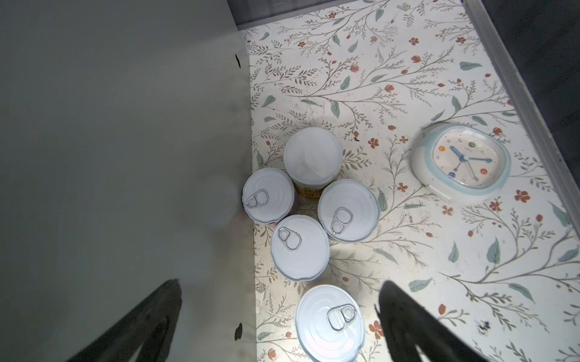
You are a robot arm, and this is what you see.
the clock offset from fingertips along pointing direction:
19 centimeters
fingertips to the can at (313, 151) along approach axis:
19 centimeters
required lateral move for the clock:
Right
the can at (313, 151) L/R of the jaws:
Right
